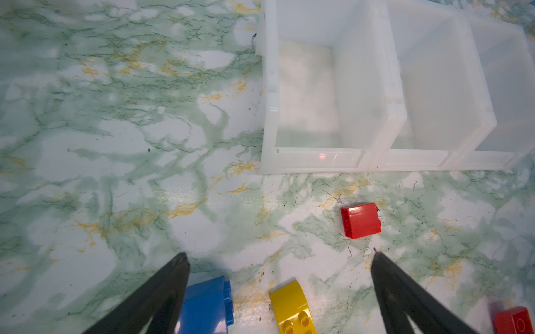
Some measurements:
If I nudge the red lego seen at (361, 220) away from the blue lego seen at (207, 313), which way does it travel in the photo, left or right?
(a) right
(b) left

a

If the gripper must move toward the blue lego seen at (207, 313), should it shift right or left in the camera image?
(a) left
(b) right

a

Quick one, camera's view: which side of the red lego seen at (361, 220) is farther from the gripper, right or left?
(a) left
(b) right

b

If your eyes travel up the frame, which of the blue lego seen at (207, 313) or the red lego seen at (361, 220) is the final one they meet?
(a) the blue lego
(b) the red lego

b

